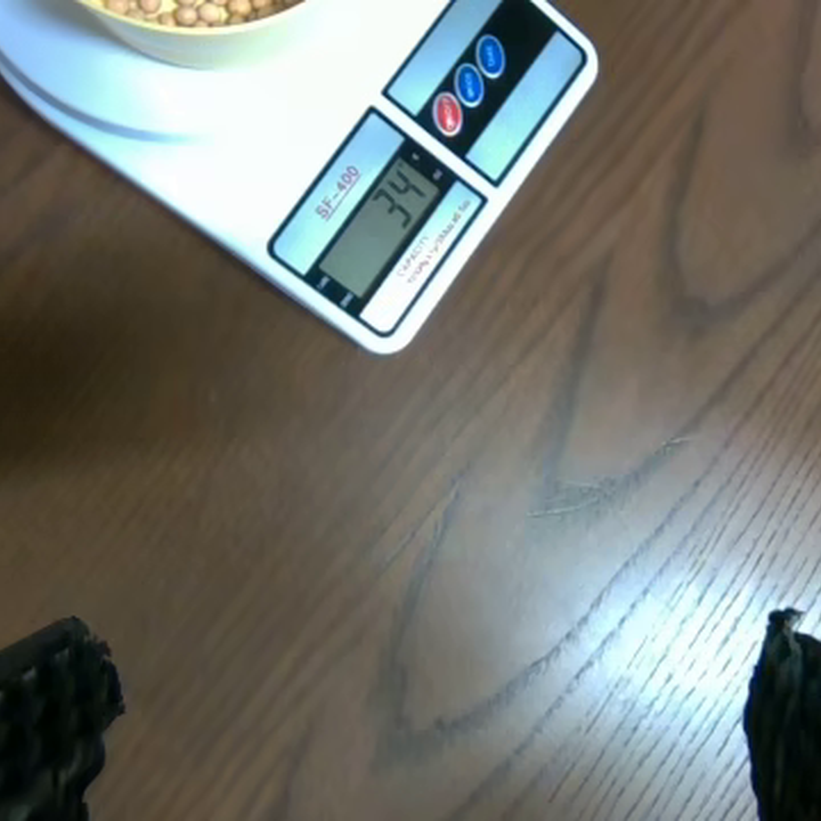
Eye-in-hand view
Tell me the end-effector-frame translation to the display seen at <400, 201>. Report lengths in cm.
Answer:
Go 1.4 cm left, 2.0 cm up and 21.2 cm forward.
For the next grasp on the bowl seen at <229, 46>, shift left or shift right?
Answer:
Left, that's it.
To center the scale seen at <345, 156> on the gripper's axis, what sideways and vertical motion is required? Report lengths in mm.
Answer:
To center the scale seen at <345, 156> on the tool axis, the gripper moves 34 mm left and 37 mm up.
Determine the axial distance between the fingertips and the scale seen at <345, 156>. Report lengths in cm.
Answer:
The scale seen at <345, 156>: 21.4 cm.
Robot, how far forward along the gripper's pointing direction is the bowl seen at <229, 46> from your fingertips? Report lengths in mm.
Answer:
Approximately 177 mm.
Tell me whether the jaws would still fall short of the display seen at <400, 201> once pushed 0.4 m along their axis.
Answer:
no
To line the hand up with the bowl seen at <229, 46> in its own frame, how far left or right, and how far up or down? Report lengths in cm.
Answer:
To line the gripper up with the bowl seen at <229, 46> in its own frame, it should move 6.3 cm left and 7.3 cm up.
